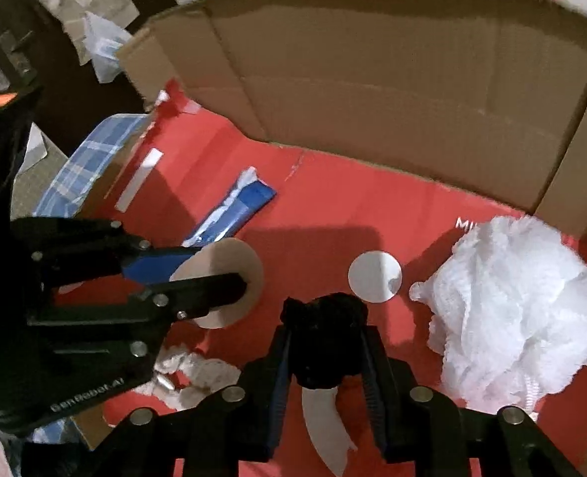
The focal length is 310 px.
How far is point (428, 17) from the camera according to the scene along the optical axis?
9.9 centimetres

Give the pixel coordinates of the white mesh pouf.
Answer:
[515,308]

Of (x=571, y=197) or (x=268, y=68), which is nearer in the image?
(x=571, y=197)

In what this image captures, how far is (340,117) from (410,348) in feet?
0.484

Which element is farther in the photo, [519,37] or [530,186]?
[530,186]

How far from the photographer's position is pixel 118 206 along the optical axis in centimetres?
22.4

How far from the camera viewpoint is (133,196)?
0.752 feet

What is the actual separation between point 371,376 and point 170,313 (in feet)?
0.289

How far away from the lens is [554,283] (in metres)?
0.083

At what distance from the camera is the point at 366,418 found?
13.8 centimetres

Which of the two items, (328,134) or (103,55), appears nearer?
(328,134)

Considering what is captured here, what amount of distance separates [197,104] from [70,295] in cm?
19.3

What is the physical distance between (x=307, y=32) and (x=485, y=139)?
0.370ft

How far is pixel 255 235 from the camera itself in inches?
8.38

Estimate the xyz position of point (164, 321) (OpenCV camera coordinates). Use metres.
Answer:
(-0.056, 0.034, 0.120)

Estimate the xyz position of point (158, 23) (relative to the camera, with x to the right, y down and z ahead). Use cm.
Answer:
(-10.6, -16.3, 17.3)

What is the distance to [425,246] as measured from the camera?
0.173m

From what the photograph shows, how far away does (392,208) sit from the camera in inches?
7.54
